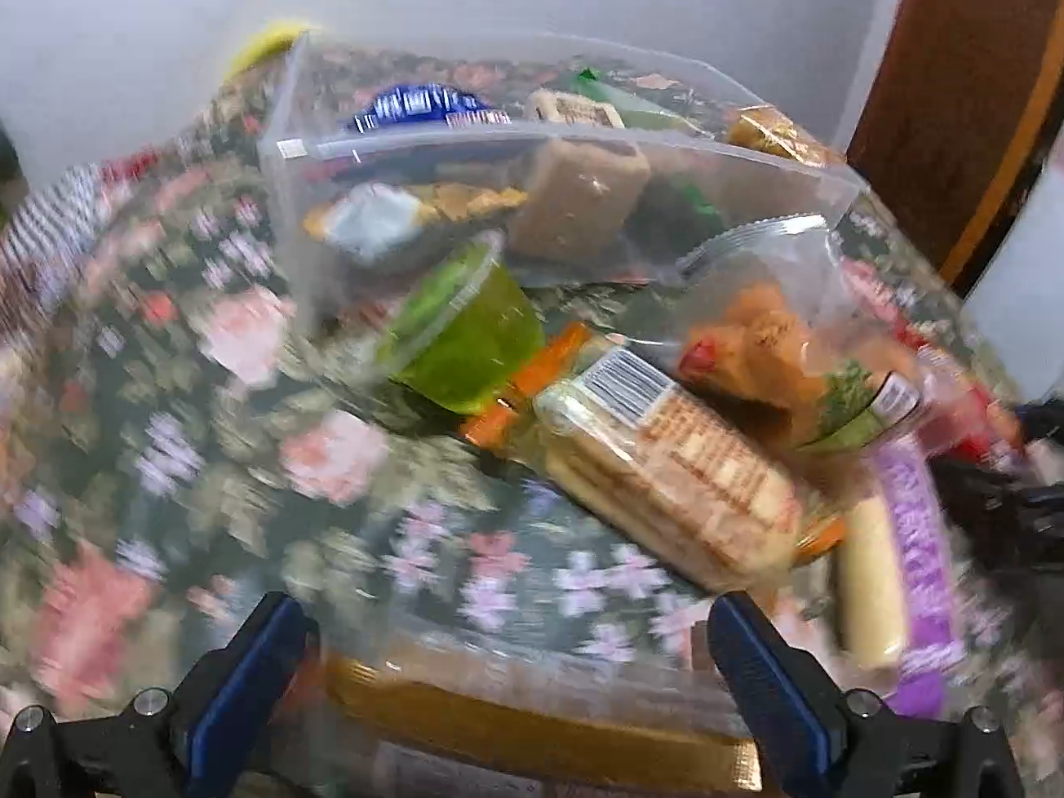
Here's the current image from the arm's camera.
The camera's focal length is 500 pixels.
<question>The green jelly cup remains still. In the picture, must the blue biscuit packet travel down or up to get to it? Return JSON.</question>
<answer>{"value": "down"}</answer>
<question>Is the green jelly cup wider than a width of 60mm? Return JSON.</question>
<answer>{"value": false}</answer>
